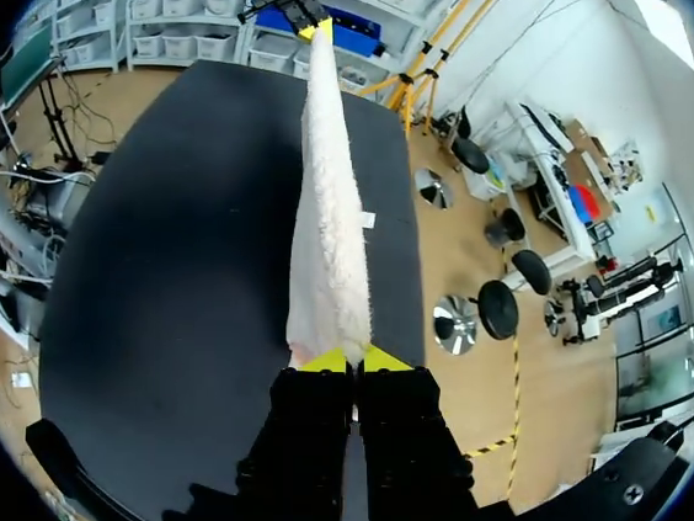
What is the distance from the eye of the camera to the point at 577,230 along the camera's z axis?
112.3 cm

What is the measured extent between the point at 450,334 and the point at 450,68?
203.9cm

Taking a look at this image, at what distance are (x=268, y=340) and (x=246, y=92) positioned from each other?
22.95 inches

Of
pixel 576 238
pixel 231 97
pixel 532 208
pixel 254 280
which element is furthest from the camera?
pixel 532 208

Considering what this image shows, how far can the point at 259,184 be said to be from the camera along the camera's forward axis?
0.445 meters

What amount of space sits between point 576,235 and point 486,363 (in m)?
0.973

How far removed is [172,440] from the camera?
23.9 centimetres

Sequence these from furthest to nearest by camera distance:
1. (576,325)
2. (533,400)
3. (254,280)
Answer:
1. (576,325)
2. (533,400)
3. (254,280)

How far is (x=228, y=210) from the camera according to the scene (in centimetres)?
40.8

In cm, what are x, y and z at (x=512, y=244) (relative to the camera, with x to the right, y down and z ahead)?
(140.7, -13.3, 188.6)

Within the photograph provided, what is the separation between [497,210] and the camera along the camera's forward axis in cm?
197.2

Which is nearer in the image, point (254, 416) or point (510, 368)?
point (254, 416)

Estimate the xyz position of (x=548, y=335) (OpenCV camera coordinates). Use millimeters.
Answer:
(1730, 663, 1677)

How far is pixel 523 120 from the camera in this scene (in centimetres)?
143.7

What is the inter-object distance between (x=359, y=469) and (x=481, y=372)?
1.334 meters

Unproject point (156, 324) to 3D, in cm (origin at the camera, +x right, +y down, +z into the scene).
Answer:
(-28.3, 9.5, 30.1)

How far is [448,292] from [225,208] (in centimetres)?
134.0

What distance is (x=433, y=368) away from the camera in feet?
4.038

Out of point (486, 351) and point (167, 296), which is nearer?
point (167, 296)

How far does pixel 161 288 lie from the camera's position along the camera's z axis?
0.323 meters

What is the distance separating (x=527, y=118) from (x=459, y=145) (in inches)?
32.49

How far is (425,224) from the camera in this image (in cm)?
159.0

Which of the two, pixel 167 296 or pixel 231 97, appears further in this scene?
pixel 231 97
